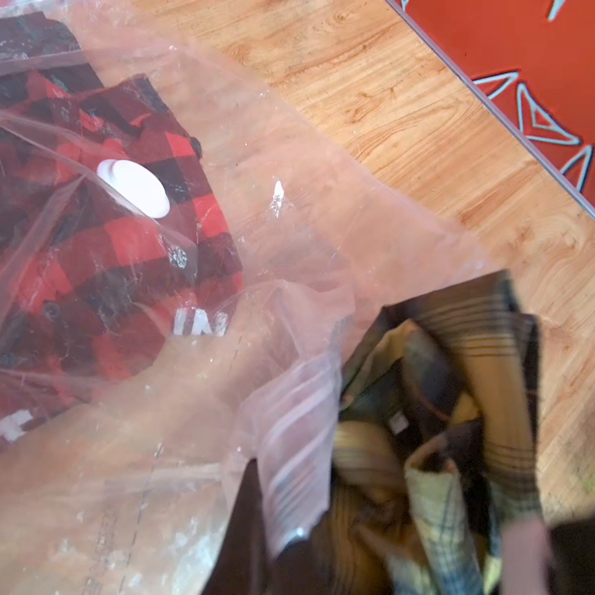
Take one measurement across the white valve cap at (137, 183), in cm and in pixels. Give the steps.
Real size ≈ 3.1 cm
Edge pixels: (125, 198), (148, 170)
Size in pixels = √((148 − 125)² + (198 − 170)²) = 36 px
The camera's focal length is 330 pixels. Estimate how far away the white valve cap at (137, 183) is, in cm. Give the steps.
Depth = focal length × real size / size in pixels = 330 × 3.1 / 36 = 28.4 cm
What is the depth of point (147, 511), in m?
0.245
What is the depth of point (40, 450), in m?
0.237
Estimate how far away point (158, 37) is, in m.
0.376
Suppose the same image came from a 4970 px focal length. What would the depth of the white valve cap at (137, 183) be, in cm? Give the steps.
Depth = focal length × real size / size in pixels = 4970 × 3.1 / 36 = 428.0 cm
